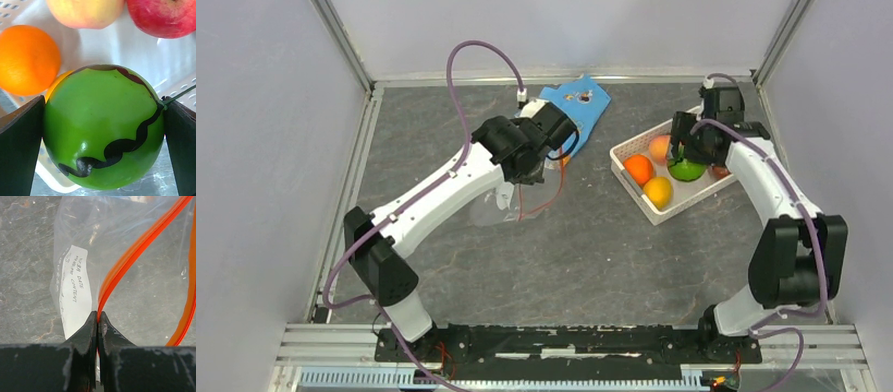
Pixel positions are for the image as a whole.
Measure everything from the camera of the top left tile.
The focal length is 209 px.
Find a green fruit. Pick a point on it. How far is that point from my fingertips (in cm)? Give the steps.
Where the fingertips would meet: pixel (103, 99), depth ≈ 14.9 cm
Green fruit: pixel (104, 126), depth ≈ 10.4 cm
Ahead = object depth - fingertip depth = 10.4 - 14.9 = -4.5 cm
Right of the fingertips ≈ 0.1 cm
Down from the fingertips ≈ 0.8 cm
Distance = sqrt(ahead^2 + right^2 + down^2) = sqrt((-4.5)^2 + 0.1^2 + 0.8^2) = 4.6 cm
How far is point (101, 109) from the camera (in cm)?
10.6
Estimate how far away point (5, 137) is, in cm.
8.7
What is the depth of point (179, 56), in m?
0.257
